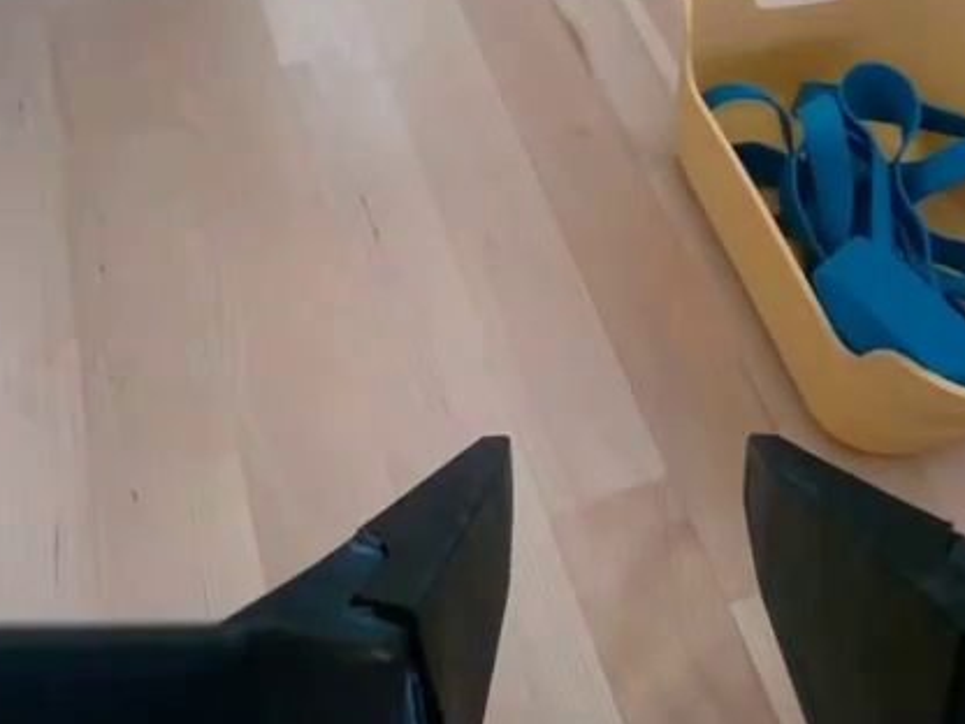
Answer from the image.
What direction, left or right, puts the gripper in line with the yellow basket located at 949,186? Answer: right
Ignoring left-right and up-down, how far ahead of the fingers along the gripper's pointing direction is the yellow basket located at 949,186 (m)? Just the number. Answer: 0.236
